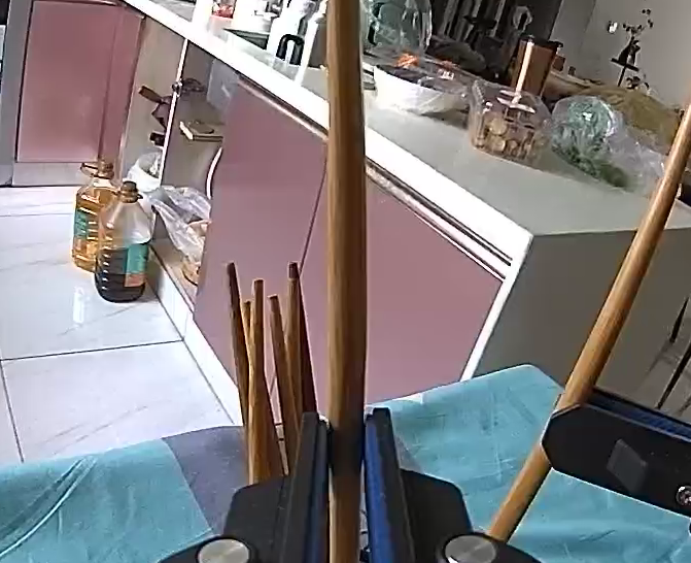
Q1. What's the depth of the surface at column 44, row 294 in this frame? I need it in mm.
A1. 1646 mm

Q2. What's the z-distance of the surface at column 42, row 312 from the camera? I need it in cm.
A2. 158.1 cm

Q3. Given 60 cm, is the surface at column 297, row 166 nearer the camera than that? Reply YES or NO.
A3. NO

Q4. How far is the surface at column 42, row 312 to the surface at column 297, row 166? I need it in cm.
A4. 91.8 cm

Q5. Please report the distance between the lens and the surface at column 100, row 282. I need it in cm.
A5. 170.3 cm

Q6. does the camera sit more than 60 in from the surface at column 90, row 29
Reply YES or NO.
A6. YES

